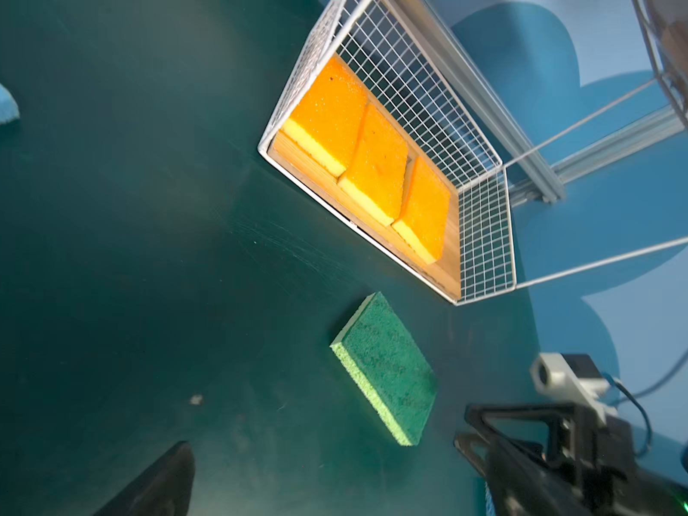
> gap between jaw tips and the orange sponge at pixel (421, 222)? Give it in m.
0.257 m away.
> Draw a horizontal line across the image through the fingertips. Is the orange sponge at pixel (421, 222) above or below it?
The orange sponge at pixel (421, 222) appears above the fingertips in the image.
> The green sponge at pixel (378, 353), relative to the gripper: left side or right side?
Right, judging by the image.
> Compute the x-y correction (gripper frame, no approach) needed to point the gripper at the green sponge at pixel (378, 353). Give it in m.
It's 0.031 m right and 0.081 m down.
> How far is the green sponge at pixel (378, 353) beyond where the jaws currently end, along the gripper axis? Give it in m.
Roughly 0.127 m.
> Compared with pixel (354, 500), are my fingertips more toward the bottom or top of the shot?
The fingertips are nearer the top of the shot than pixel (354, 500).
